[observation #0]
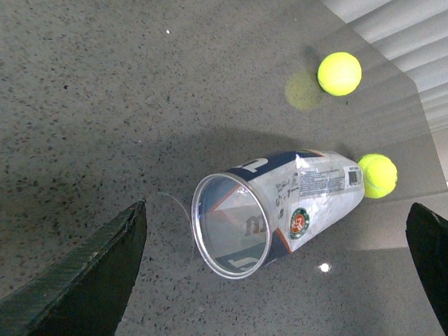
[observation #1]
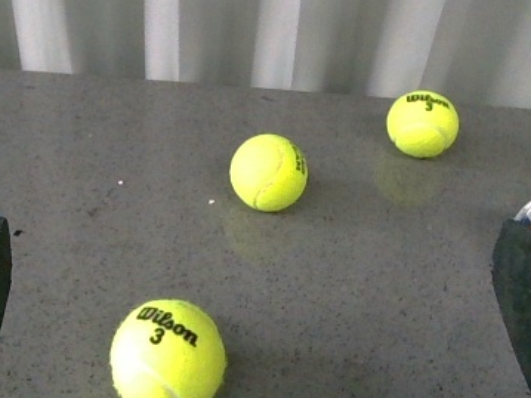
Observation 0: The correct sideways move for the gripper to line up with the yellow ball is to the right.
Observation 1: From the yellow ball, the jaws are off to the right as seen in the photo.
